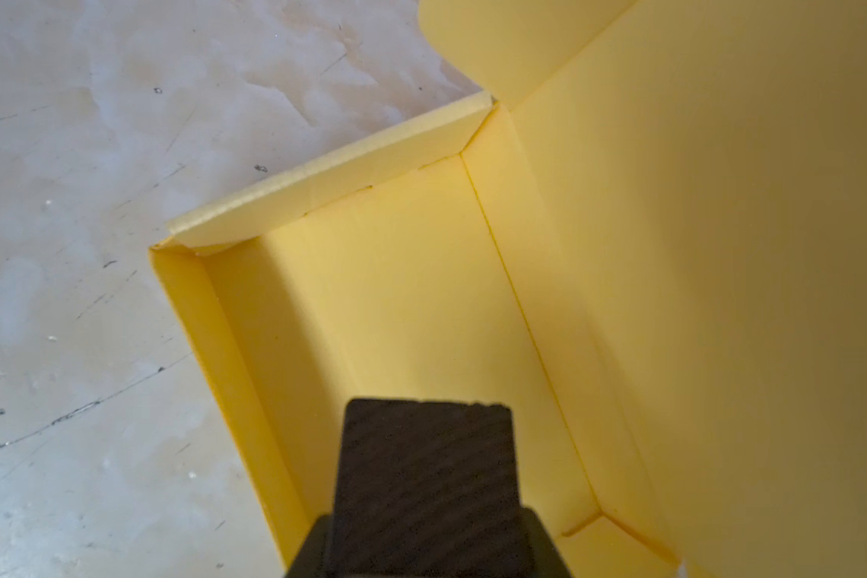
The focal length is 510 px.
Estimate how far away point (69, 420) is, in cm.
16.1
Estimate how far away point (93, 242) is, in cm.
16.6
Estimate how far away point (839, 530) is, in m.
0.094
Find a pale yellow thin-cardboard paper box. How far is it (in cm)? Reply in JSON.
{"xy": [676, 166], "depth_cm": 9.9}
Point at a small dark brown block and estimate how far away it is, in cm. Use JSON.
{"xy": [428, 550], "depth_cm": 7.6}
